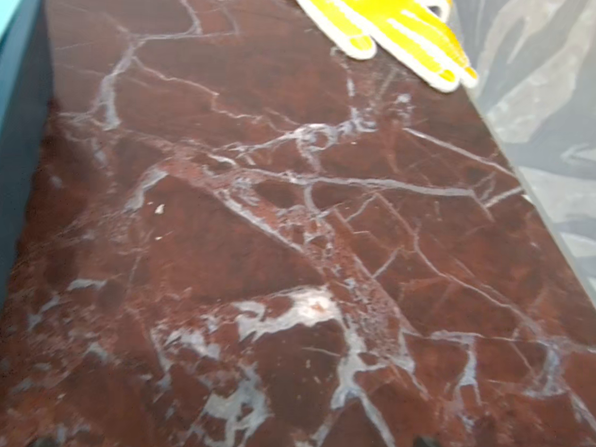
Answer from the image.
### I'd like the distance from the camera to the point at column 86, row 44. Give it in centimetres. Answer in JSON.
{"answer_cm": 21.6}

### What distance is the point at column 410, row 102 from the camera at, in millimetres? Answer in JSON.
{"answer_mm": 299}

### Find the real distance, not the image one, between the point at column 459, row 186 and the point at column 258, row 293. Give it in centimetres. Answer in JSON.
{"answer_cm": 16.3}

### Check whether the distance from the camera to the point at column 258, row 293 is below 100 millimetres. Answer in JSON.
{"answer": false}

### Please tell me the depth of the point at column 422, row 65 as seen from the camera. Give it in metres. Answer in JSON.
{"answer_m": 0.328}

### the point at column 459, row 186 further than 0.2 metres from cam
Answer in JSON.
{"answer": true}

